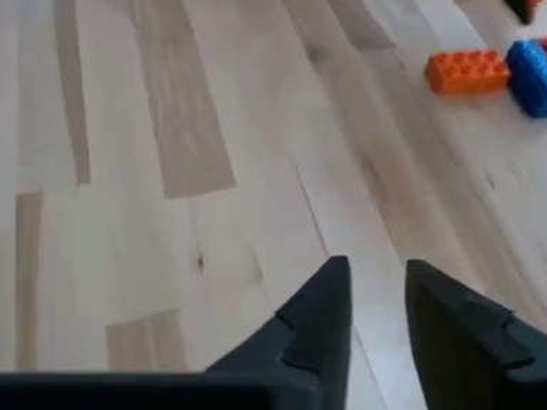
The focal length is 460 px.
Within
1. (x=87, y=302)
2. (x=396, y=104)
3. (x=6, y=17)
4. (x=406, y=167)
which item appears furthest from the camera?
(x=6, y=17)

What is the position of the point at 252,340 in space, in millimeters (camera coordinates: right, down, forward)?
(-3, 20, 68)

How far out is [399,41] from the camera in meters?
0.410

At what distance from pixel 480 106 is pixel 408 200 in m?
0.125

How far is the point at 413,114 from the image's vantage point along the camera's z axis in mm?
362

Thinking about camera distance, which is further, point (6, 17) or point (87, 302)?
point (6, 17)

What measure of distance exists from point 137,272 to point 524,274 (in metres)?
0.244

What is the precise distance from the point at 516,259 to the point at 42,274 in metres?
0.293

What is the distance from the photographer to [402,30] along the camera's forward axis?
0.420 m

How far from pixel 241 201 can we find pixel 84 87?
156mm

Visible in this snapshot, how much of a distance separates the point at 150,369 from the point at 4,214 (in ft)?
0.447

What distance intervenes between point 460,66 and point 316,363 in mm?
365

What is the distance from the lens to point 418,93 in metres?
0.375

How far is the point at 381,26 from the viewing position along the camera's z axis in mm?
422

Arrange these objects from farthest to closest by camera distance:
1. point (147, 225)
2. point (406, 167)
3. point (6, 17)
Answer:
point (6, 17) > point (406, 167) > point (147, 225)

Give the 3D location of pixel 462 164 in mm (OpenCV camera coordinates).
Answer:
(143, -31, 335)

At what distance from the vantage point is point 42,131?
1.121ft

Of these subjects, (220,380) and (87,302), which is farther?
(87,302)

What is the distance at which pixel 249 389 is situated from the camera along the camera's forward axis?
0.036 meters

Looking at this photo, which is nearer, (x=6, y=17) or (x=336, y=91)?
(x=336, y=91)

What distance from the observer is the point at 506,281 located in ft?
0.931

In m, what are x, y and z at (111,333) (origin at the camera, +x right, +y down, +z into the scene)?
(-0.086, 0.070, 0.266)

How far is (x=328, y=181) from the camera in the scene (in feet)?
1.062
